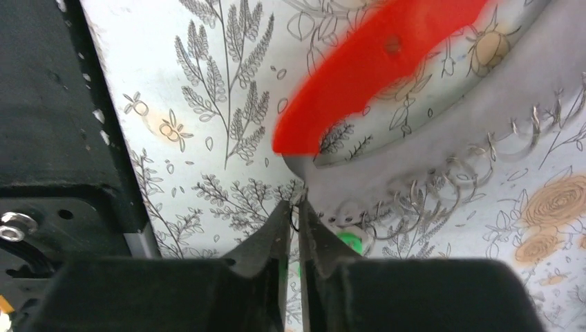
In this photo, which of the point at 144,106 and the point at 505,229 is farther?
the point at 505,229

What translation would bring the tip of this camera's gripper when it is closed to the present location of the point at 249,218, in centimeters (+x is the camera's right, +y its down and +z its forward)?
(-2.4, 0.8, 1.2)

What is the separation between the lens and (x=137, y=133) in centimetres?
12.8

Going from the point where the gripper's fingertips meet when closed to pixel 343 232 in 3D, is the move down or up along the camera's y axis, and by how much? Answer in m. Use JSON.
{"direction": "down", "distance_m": 0.018}

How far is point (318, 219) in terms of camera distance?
115mm

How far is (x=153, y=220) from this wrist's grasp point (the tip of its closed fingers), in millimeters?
75

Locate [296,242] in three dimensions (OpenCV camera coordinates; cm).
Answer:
(0.0, 4.2, 17.2)

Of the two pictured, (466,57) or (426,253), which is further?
(426,253)

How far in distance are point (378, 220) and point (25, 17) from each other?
174mm

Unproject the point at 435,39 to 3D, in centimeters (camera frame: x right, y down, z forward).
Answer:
(5.3, -4.9, 11.3)

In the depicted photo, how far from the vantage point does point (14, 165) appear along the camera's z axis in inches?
5.04

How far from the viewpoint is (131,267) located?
0.03 metres

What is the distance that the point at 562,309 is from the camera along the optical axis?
253mm

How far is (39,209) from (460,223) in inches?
8.75

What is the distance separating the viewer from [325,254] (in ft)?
0.27

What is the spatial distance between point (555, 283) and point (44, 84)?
339 millimetres

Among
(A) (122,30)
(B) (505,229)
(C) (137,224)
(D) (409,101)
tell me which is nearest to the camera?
(A) (122,30)

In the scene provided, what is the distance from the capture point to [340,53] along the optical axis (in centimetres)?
11.3

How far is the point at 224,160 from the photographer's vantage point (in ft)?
0.46

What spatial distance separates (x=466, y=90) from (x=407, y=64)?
34 millimetres

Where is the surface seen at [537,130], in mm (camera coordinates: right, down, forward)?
(119, -19, 145)

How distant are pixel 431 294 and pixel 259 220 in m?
0.14

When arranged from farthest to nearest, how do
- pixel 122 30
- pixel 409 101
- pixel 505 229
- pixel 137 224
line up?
pixel 505 229
pixel 137 224
pixel 409 101
pixel 122 30

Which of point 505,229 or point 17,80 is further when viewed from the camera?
point 505,229

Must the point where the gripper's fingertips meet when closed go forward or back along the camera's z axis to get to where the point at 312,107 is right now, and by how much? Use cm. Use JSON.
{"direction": "back", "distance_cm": 2.7}

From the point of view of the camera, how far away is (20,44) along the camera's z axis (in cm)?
10.3

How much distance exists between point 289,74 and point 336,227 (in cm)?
9.2
